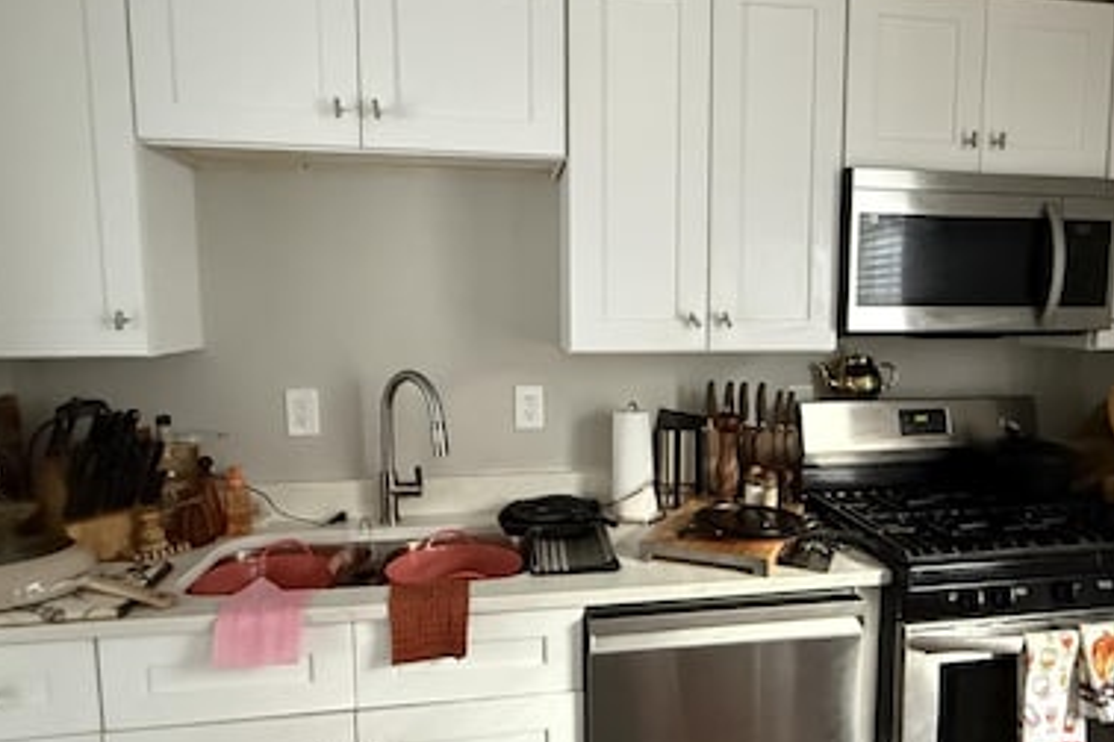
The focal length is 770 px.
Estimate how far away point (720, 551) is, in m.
1.80
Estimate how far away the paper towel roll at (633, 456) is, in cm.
217.0
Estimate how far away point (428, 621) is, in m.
1.56
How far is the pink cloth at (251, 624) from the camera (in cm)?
151.2
